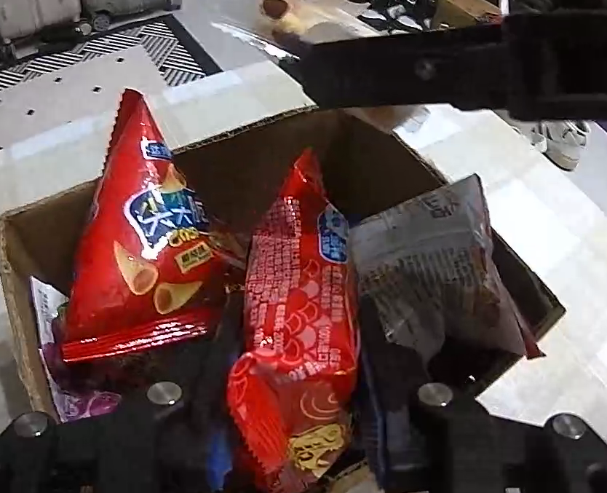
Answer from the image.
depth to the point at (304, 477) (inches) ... 4.2
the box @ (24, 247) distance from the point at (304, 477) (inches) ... 7.5
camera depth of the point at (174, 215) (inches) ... 6.7
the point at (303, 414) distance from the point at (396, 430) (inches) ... 1.1
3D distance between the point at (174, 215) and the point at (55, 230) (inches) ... 3.7
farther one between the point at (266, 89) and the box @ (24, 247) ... point at (266, 89)
